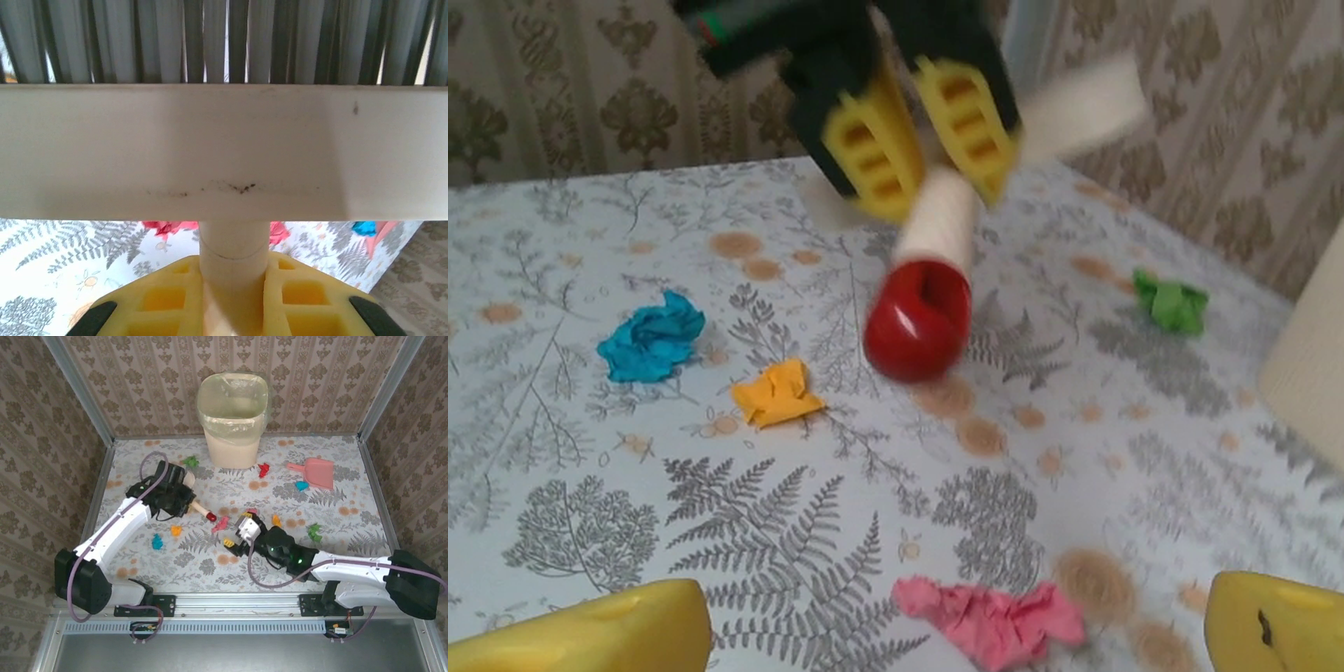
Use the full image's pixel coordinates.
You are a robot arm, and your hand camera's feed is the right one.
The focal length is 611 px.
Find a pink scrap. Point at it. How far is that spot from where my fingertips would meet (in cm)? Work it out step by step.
Where the fingertips would meet: at (958, 605), depth ≈ 9.3 cm
Pink scrap: at (994, 617), depth ≈ 26.6 cm
Ahead = object depth − fingertip depth = 26.6 − 9.3 = 17.3 cm
Right of the fingertips ≈ 1.8 cm
Down from the fingertips ≈ 7.1 cm
Straight-line distance = √(ahead² + right² + down²) = √(17.3² + 1.8² + 7.1²) = 18.8 cm
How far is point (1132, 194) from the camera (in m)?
0.728
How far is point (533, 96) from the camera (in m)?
0.522
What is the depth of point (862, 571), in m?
0.283
